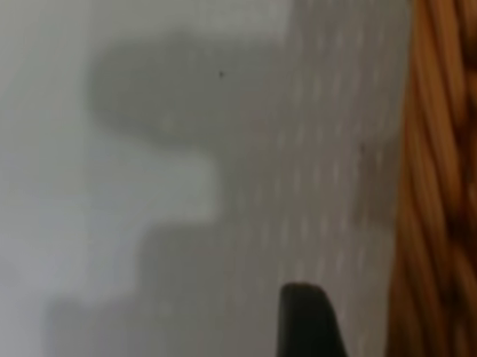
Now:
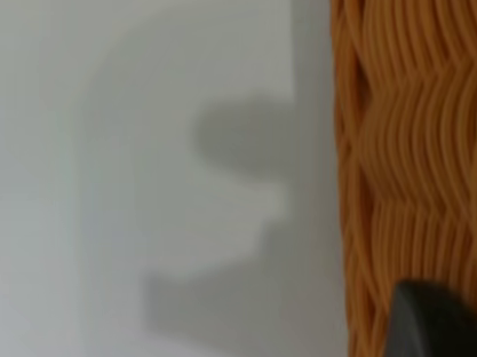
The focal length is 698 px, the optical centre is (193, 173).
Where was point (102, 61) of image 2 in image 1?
out of view
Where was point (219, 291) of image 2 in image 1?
[137, 226]
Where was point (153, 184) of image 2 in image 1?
[88, 56]
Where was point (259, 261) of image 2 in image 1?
[203, 201]
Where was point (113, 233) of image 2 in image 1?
[11, 108]
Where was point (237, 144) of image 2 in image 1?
[220, 35]
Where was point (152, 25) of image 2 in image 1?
out of view
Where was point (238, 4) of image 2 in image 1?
out of view
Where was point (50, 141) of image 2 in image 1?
out of view
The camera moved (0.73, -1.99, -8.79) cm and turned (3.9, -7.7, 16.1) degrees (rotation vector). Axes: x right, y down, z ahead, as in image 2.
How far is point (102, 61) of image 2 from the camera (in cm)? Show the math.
Match in image 1: out of view, so can't triangulate
Depth by eye: about 31.2 cm
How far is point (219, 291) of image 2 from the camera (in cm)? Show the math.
Match in image 1: (137, 226)
Lens distortion: small
Without the rotation = (137, 226) rotated by (-3.9, 7.7, -16.1) degrees = (253, 274)
Disparity in x = 253 - 219 = 34 px
Pixels from centre = 253 - 193 = 60 px
Depth = (focal length * move right - pixels from centre * move ahead) / disparity = (698 * 0.73 - 60 * (-8.79)) / 34 = (509.54 - (-527.4)) / 34 = 1036.94 / 34 = 30.5 cm
